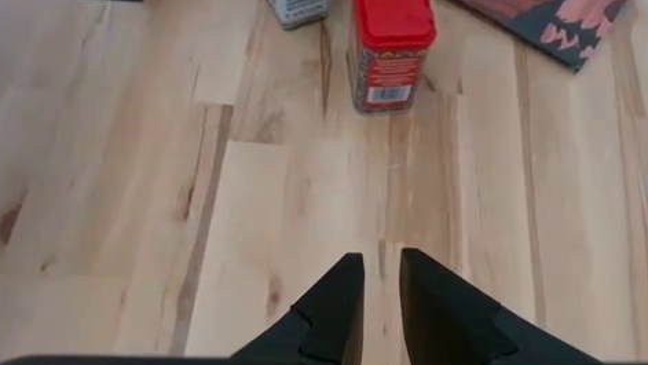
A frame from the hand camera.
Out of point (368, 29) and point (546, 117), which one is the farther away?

Point (546, 117).

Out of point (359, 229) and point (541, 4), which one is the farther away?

Point (541, 4).

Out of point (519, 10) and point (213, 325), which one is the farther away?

Point (519, 10).

